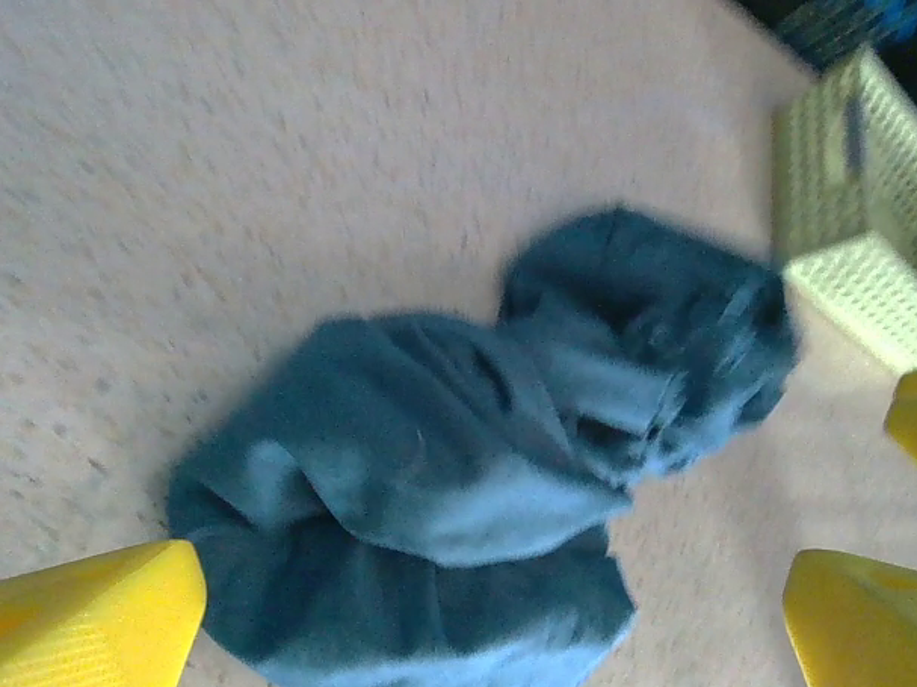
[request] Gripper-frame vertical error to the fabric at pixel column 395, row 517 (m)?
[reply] Down by 0.051 meters.
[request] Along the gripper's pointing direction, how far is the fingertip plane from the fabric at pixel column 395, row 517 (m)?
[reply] Roughly 0.070 meters.
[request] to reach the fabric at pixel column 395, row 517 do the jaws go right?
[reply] No
